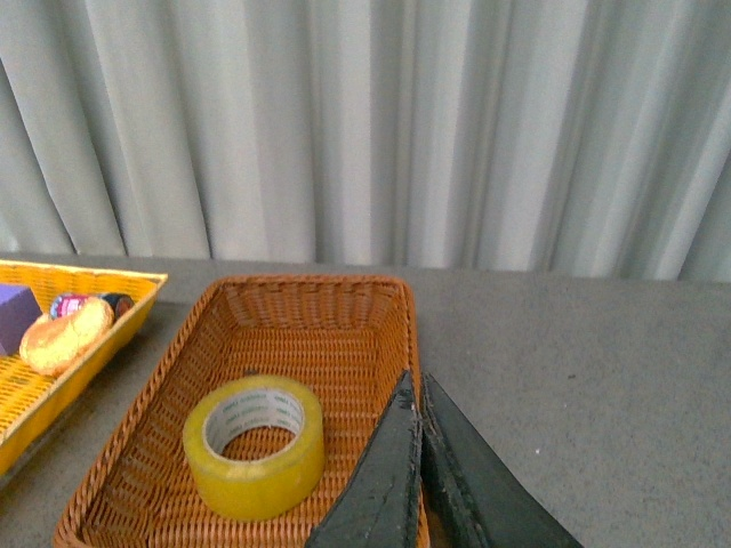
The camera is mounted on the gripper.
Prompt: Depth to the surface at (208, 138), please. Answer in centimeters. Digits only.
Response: 65.3

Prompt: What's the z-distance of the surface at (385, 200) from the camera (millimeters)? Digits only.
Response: 689

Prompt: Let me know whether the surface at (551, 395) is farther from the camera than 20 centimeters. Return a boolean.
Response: true

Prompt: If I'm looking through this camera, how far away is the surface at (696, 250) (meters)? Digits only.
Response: 0.680

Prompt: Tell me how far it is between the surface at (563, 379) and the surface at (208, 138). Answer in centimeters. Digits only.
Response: 56.5

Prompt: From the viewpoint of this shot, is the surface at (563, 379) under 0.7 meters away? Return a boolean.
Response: true

